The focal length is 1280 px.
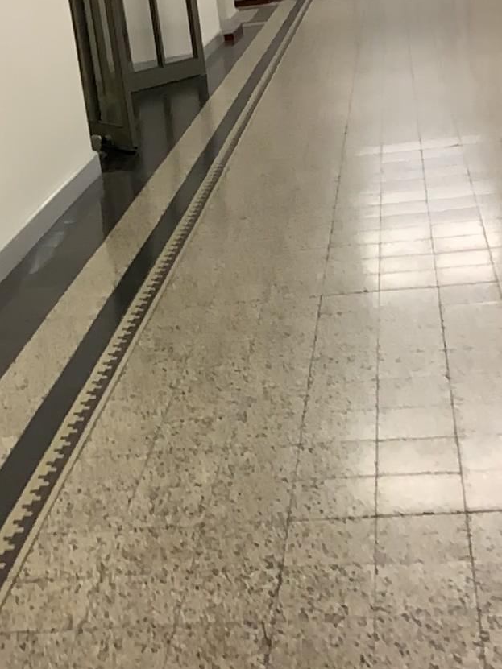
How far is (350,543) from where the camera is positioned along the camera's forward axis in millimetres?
2879

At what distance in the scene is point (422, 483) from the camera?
3.11 metres

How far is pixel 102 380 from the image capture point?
158 inches

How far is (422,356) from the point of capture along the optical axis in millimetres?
3864

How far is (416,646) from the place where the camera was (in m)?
2.49

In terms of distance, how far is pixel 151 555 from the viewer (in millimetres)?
2941

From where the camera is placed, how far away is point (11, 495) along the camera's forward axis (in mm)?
3327

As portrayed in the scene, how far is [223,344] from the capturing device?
4159 mm

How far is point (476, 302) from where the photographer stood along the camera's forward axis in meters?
4.24
